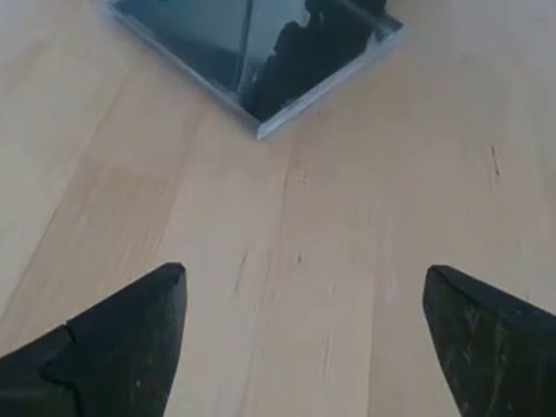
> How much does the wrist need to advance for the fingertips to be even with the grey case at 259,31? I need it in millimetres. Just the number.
219
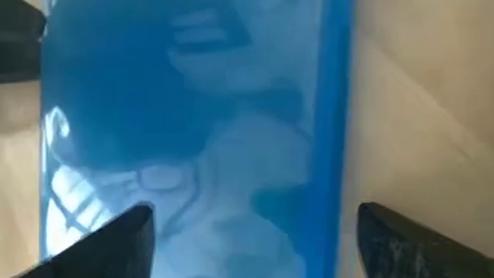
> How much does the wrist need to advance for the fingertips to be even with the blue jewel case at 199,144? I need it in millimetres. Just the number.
21
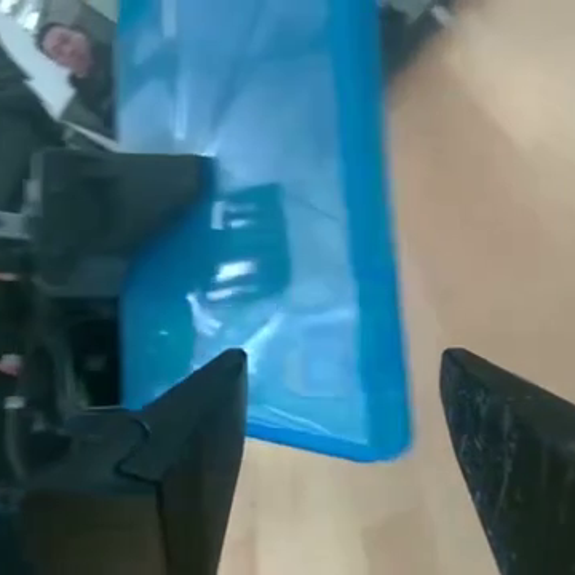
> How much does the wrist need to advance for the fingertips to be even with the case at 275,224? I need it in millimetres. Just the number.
41
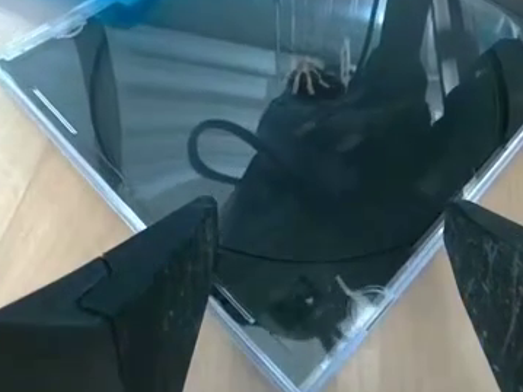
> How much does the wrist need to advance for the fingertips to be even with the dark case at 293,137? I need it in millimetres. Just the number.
59
